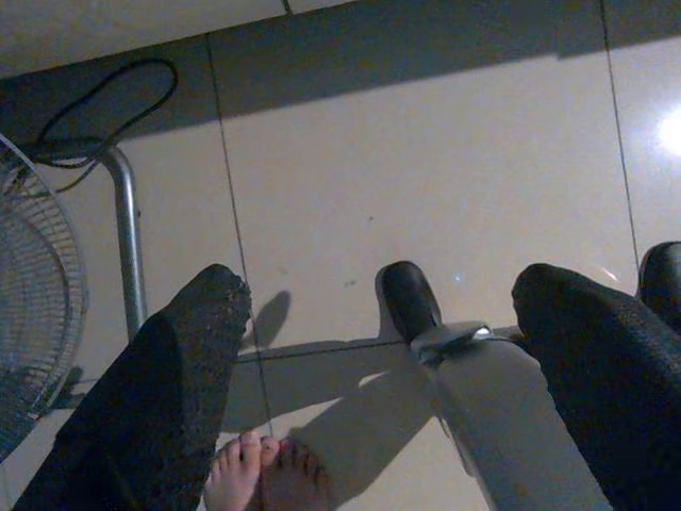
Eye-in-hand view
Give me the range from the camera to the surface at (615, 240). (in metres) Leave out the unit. 0.587
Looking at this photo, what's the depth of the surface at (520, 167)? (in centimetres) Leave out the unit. 60.0
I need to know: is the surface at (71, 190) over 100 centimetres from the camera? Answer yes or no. no
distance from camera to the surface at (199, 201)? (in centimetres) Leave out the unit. 65.3
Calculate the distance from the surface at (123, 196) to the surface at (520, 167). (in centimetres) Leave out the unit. 58.1
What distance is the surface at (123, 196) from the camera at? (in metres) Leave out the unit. 0.640
